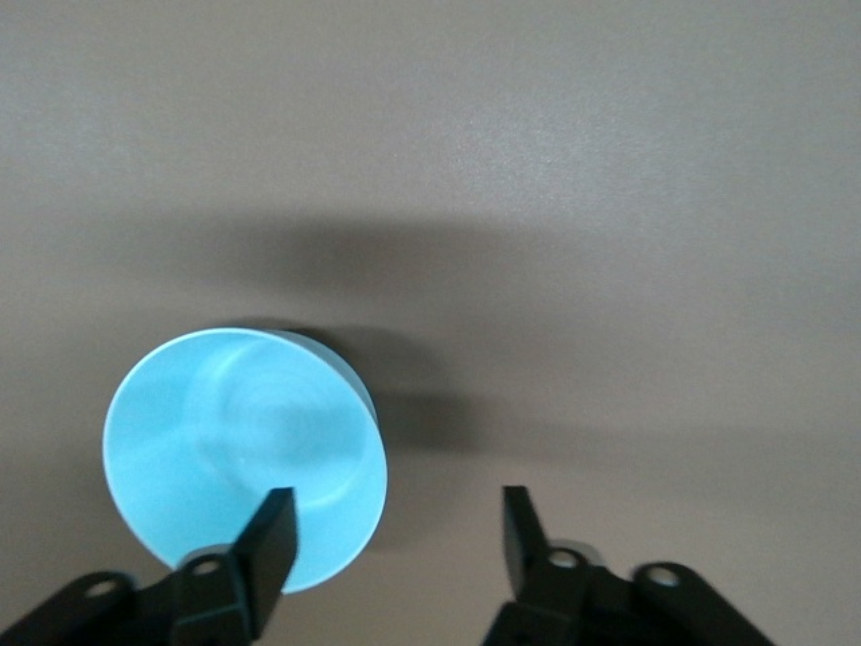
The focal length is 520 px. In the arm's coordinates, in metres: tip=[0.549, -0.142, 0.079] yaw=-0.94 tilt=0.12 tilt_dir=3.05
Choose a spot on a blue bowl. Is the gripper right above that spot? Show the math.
Blue bowl: pixel (232, 413)
Spot straight below the gripper: (423, 411)
Offset right in the picture ~ -0.095 m
Offset up in the picture ~ -0.003 m
Picture right, in the arm's axes = (cos(yaw), sin(yaw)) = (cos(-0.94), sin(-0.94)) = (0.590, -0.808)
Picture up, in the arm's axes = (-sin(yaw), cos(yaw)) = (0.808, 0.590)
Move = offset right * picture right + offset up * picture up = -0.095 * (0.590, -0.808) + (-0.003) * (0.808, 0.590) = (-0.058, 0.075) m
New position = tip + move = (0.549, -0.142) + (-0.058, 0.075) = (0.491, -0.067) m
Length of the move = sqrt((-0.058)**2 + 0.075**2) = 0.095 m
Lined up (within 0.02 m)? 0.095 >= 0.02, so no
